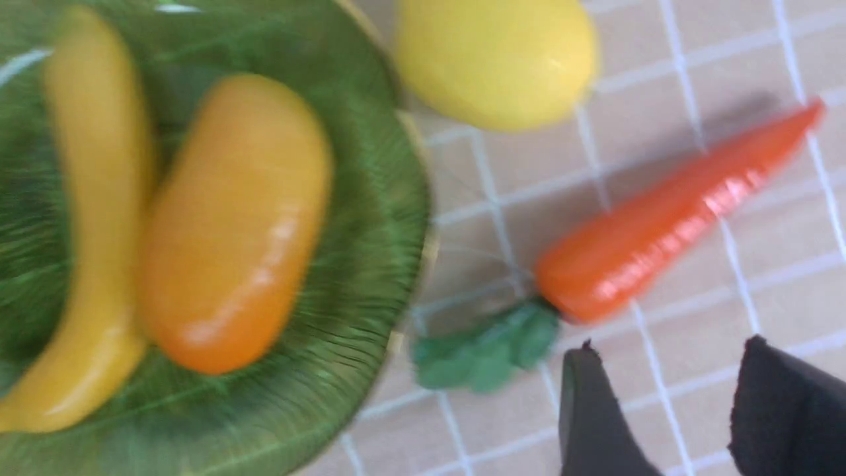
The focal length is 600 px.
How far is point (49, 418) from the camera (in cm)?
23.3
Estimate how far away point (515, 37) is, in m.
0.224
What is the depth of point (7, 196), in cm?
28.6
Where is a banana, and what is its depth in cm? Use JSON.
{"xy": [89, 359], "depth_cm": 22.9}
